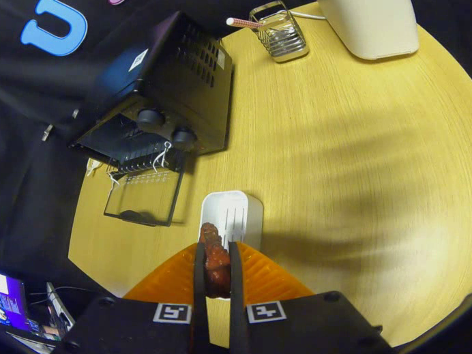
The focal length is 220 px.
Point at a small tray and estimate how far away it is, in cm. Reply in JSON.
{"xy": [230, 208], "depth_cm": 29.3}
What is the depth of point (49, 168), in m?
1.00
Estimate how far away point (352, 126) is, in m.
0.26
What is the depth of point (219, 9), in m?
0.56
